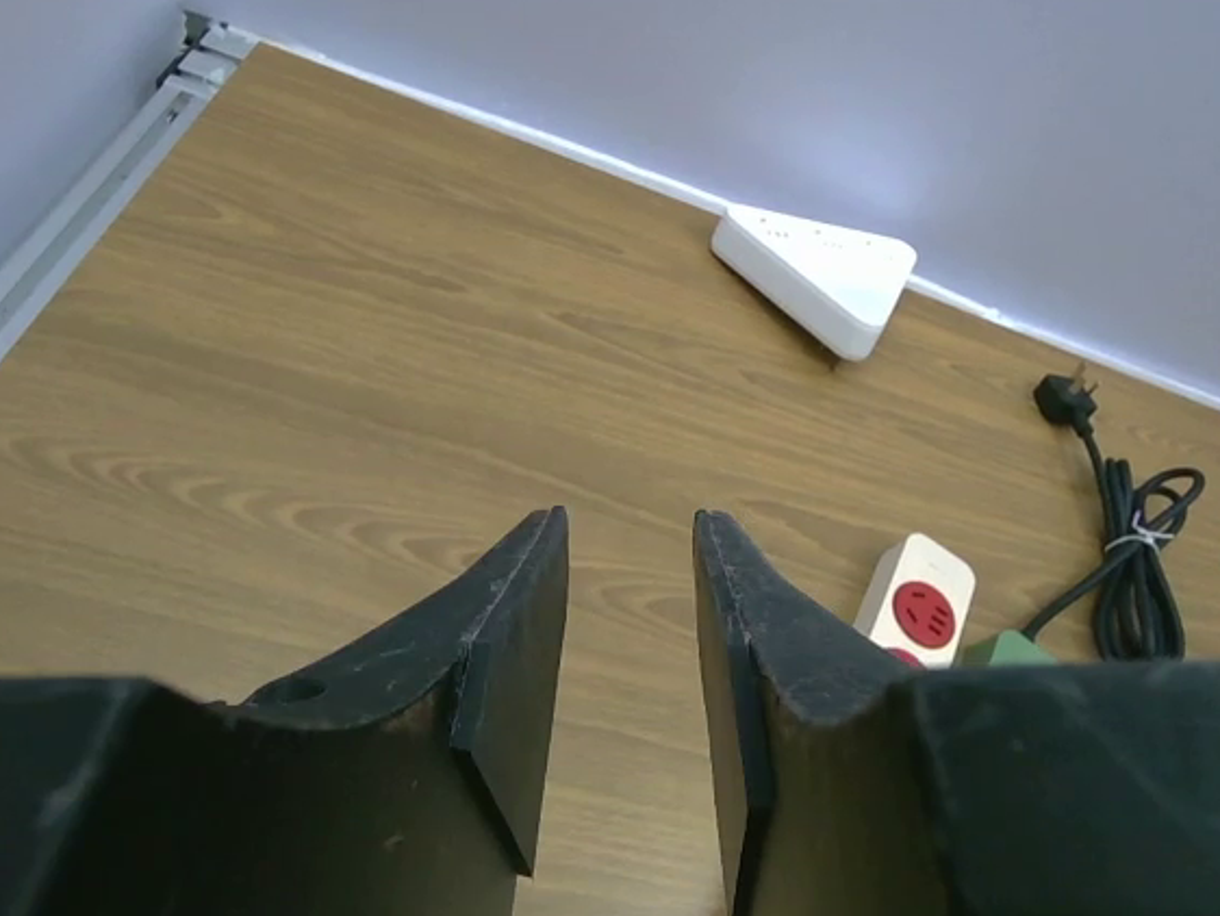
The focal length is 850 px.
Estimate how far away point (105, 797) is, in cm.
3.6
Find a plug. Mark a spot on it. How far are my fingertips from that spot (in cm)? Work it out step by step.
Where the fingertips would meet: pixel (630, 524), depth ≈ 14.9 cm
Plug: pixel (1064, 398), depth ≈ 59.6 cm
Ahead = object depth − fingertip depth = 59.6 − 14.9 = 44.7 cm
Right of the fingertips ≈ 28.9 cm
Down from the fingertips ≈ -4.0 cm
Distance = √(ahead² + right² + down²) = √(44.7² + 28.9² + (-4.0)²) = 53.4 cm
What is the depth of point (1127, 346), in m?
0.686
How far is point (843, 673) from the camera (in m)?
0.077
